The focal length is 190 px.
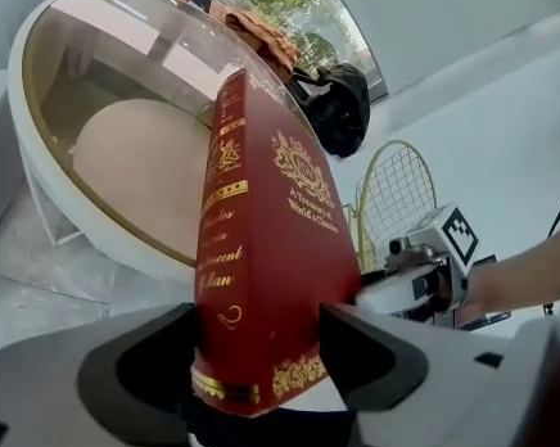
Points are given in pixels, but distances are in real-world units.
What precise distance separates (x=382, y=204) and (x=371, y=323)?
3.334ft

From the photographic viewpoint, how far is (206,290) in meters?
0.103

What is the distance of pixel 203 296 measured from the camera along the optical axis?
10.2cm

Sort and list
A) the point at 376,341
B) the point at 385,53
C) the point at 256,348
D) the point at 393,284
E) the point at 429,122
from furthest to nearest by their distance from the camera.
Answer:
the point at 429,122, the point at 385,53, the point at 393,284, the point at 256,348, the point at 376,341

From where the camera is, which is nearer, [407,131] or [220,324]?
[220,324]

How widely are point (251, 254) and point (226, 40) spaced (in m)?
0.552

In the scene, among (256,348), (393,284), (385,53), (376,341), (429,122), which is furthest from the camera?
(429,122)

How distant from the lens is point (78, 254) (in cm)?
30.6

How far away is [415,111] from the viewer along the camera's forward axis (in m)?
0.743

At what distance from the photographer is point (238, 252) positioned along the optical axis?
106 mm

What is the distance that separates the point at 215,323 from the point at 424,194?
102.9cm

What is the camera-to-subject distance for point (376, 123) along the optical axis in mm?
856

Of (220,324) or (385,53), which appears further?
(385,53)

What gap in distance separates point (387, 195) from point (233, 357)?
41.18 inches

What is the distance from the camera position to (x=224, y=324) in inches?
3.81

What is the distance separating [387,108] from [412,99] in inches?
5.32

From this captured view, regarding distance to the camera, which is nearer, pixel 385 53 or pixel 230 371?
pixel 230 371

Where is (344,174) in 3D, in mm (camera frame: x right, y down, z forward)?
(321, -239, 924)

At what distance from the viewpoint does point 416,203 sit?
2.782 ft

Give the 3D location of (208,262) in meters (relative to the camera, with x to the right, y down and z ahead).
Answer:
(-0.041, 0.023, 0.107)

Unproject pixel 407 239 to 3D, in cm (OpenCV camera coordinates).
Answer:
(16.3, 2.2, 23.0)

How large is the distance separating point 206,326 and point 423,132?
3.644ft

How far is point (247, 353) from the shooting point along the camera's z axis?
0.303ft
